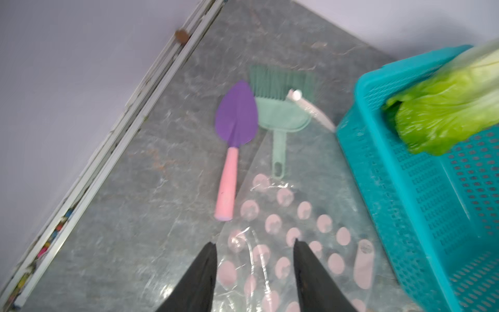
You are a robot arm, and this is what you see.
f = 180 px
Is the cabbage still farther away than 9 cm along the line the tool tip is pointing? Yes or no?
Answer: yes
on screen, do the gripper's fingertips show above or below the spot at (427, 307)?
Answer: In the 2D image, the gripper's fingertips are above the spot at (427, 307).
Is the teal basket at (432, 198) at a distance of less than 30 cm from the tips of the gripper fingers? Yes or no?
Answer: no
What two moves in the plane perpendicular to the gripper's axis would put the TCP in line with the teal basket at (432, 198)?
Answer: You'd move 33.9 cm to the right and 13.0 cm down.
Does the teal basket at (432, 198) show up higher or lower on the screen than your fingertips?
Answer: The teal basket at (432, 198) is higher in the image.
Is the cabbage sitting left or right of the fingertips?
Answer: Right, that's it.
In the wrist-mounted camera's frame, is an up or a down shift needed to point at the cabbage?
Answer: Go up to aim at the cabbage.
